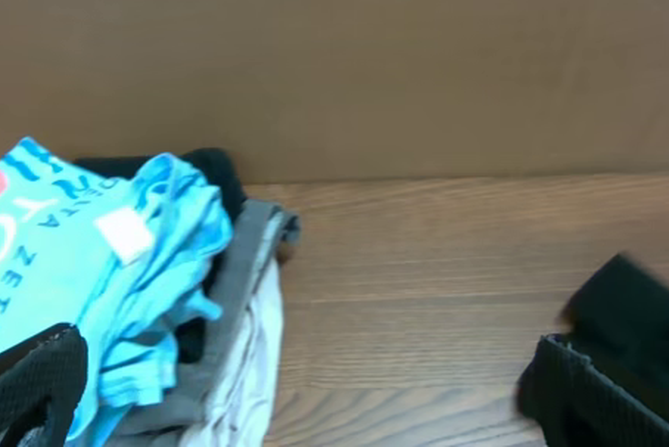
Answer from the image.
Q1. Would the cloth at pixel <18, 270> need to move right to be level horizontally with the gripper, the gripper staying put?
A1. yes

Q2. Hey, can you tell me whether the gripper is to the left of the black garment at pixel <650, 400>?
A2. yes

Q3. Assess: does a 0.1m forward motion of the gripper take the fingertips past the cloth at pixel <18, 270>?
A3. no

Q4. To get to the cloth at pixel <18, 270>, which way along the depth axis does the black garment at pixel <650, 400> move, closer to the camera or farther from it?
A4. farther

